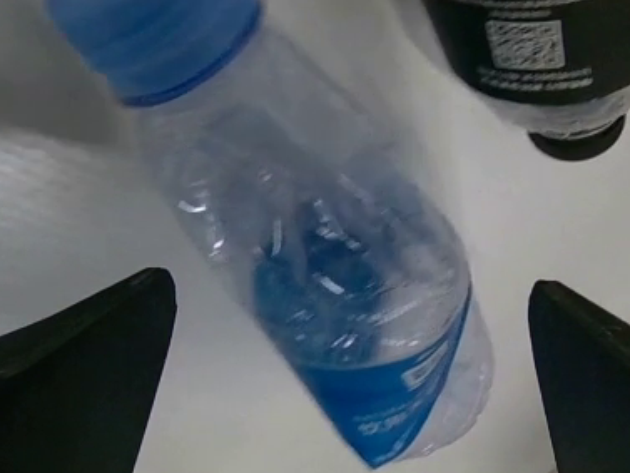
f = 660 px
If the blue-capped bottle at (283, 183) were nudged slightly to the right from the camera's view, would the blue-capped bottle at (283, 183) and the blue cap at (157, 7) end up further apart or closer together? -> Further apart
If the arm must stay on the far side of the blue-capped bottle at (283, 183) from the blue cap at (157, 7), which side of the blue-capped bottle at (283, 183) should it be on, left or right? -> Right
